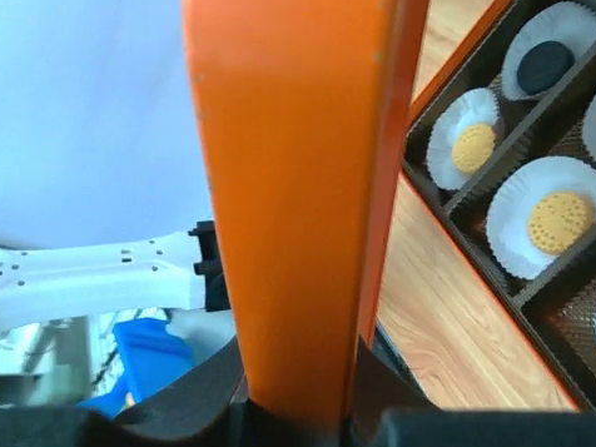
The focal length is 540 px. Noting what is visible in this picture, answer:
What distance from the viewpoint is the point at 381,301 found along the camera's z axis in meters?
0.53

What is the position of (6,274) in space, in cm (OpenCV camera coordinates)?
(-24.2, 4.3, 45.9)

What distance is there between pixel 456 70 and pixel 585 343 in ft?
0.86

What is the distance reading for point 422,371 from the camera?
1.516 feet

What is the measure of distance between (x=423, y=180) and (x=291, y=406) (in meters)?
0.42

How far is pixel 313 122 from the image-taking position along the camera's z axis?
52 millimetres

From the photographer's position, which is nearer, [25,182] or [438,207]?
[438,207]

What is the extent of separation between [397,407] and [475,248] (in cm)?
36.3

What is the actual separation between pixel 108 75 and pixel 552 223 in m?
0.56

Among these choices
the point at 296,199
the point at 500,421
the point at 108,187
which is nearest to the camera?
the point at 500,421

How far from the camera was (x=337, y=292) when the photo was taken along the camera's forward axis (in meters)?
0.07

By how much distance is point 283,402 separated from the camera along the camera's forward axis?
0.08 metres

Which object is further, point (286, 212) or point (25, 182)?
point (25, 182)

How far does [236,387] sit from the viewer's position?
86 millimetres

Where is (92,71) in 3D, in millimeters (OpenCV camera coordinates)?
(-258, -190, 696)

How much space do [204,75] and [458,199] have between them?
0.41m

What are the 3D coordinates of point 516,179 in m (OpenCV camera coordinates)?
(0.175, -0.035, 0.422)

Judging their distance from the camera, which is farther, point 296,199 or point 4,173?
point 4,173

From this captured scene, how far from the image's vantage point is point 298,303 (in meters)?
0.07

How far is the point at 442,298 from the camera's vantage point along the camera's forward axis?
471 millimetres

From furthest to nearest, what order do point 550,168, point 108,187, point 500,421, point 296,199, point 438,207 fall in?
point 108,187 → point 438,207 → point 550,168 → point 296,199 → point 500,421

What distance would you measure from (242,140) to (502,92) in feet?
1.54

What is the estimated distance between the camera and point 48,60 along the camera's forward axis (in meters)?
0.67
